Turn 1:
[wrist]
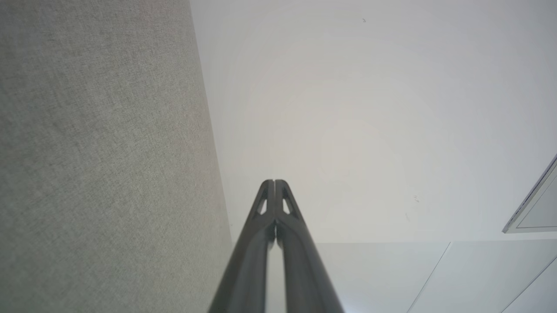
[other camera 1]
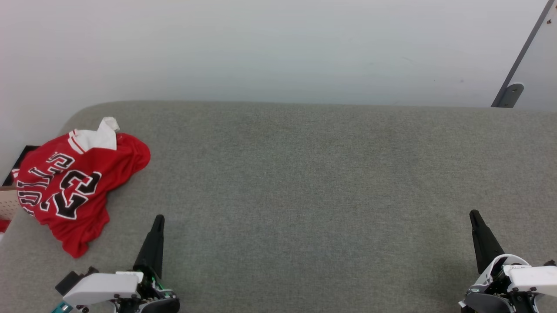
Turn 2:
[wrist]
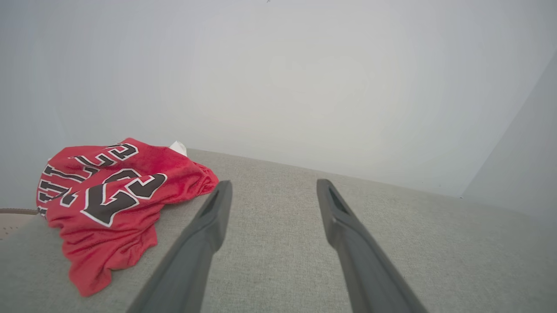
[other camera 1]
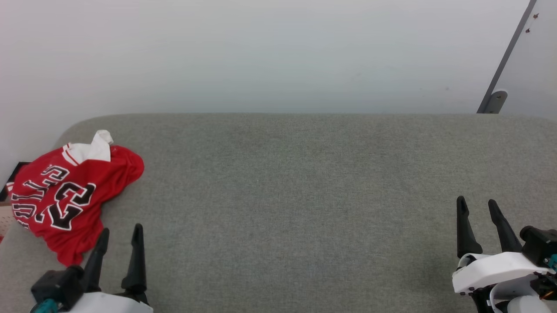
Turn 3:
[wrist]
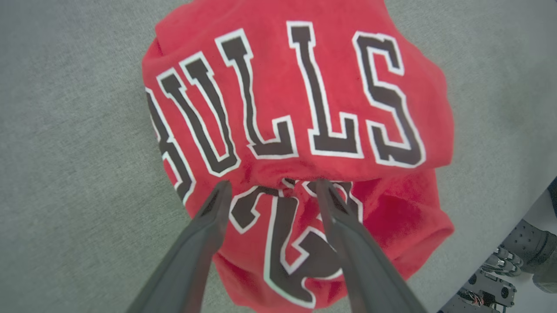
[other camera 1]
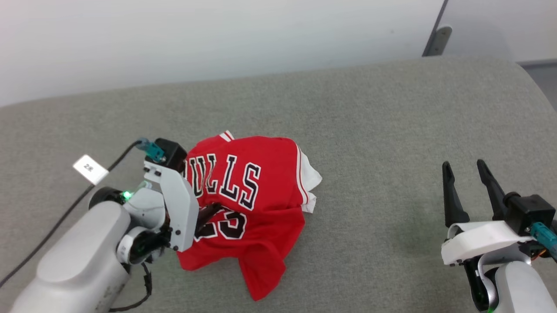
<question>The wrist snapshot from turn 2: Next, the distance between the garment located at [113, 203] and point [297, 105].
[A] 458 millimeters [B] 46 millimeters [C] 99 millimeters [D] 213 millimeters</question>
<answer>[A]</answer>
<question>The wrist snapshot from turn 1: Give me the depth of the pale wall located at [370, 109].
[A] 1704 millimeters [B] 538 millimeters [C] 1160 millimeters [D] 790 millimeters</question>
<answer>[B]</answer>
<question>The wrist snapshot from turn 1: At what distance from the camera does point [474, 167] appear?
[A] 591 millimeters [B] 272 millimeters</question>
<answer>[A]</answer>
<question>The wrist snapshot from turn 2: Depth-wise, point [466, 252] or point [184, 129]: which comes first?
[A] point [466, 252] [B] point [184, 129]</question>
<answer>[A]</answer>
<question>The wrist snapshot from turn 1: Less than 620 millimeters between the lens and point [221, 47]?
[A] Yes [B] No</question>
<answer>[A]</answer>
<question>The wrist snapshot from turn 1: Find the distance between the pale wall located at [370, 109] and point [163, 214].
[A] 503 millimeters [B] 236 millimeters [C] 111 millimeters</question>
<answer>[A]</answer>
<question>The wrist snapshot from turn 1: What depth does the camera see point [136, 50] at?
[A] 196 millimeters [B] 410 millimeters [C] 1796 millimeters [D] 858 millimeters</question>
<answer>[A]</answer>
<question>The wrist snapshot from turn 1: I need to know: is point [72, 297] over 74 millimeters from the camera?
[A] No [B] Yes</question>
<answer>[B]</answer>
